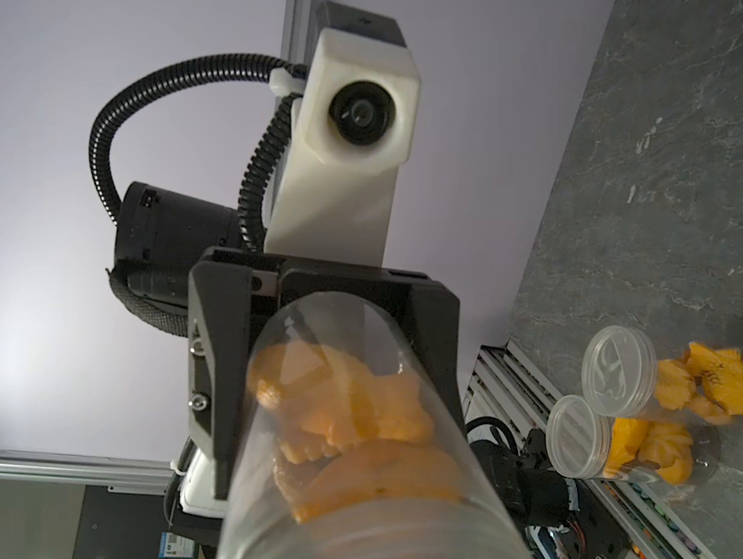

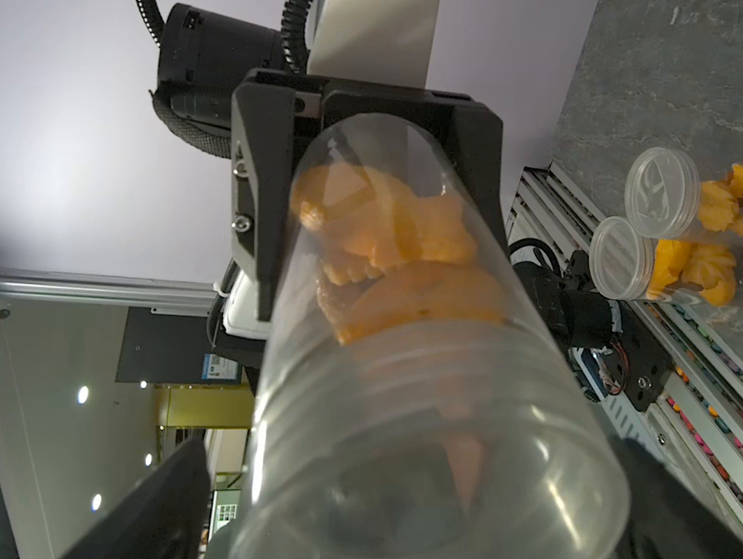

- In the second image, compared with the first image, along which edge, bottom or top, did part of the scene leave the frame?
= top
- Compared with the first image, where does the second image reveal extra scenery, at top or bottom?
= bottom
